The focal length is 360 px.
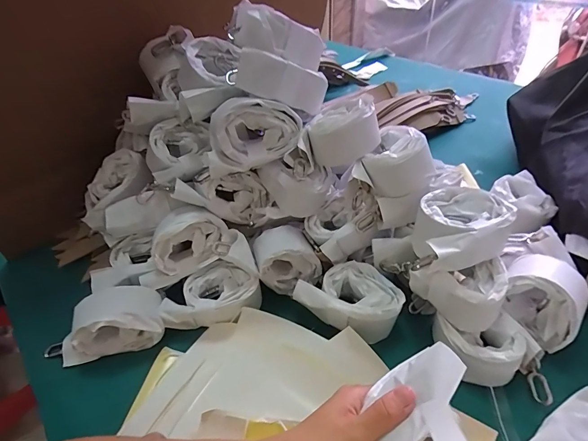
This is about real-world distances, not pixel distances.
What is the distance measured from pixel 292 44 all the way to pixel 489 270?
1.083 ft

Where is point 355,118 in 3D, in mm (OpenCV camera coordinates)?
(66, -109, 379)

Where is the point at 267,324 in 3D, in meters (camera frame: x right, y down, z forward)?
(-0.031, 0.120, 0.408)

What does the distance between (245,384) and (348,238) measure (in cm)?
19.6

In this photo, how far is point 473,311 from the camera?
0.343 metres

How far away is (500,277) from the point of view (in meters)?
0.352

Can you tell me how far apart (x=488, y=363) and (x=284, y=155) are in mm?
294

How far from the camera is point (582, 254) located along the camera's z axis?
0.417 meters

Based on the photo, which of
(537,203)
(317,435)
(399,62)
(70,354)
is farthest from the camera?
(399,62)

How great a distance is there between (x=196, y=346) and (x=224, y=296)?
6.8 centimetres

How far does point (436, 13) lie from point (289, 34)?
2.563m

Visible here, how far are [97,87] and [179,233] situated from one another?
32.8 centimetres

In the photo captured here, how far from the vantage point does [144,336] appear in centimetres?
40.8

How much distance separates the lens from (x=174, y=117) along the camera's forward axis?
0.454 metres

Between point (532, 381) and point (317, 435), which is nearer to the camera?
point (317, 435)

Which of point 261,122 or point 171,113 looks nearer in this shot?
point 261,122

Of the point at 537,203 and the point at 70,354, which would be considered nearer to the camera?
the point at 70,354

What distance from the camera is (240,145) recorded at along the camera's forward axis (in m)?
0.400

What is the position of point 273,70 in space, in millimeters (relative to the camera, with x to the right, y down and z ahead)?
(-22, -163, 387)

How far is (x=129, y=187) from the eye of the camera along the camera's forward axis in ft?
1.506

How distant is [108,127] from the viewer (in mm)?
498

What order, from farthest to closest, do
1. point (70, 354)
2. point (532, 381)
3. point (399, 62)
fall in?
point (399, 62), point (70, 354), point (532, 381)

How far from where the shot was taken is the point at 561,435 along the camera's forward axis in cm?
32.7
